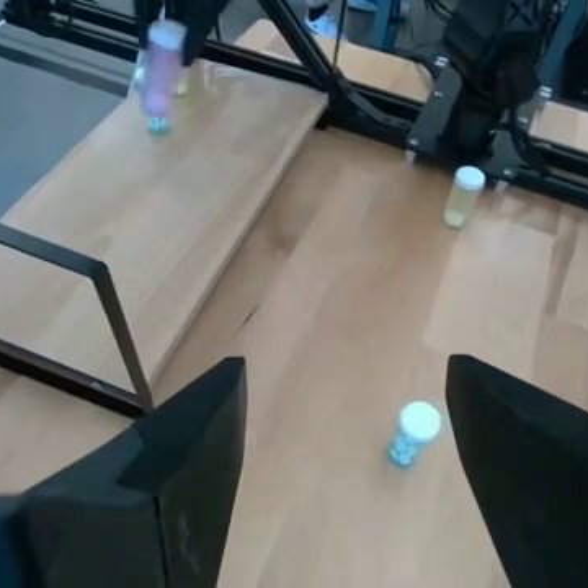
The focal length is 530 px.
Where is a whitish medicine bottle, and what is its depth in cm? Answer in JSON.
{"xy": [469, 178], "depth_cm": 50.7}
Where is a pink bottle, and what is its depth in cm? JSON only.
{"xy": [165, 30], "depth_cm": 34.8}
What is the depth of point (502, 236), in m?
0.55
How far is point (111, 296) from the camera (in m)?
0.28
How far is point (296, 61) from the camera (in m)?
0.71
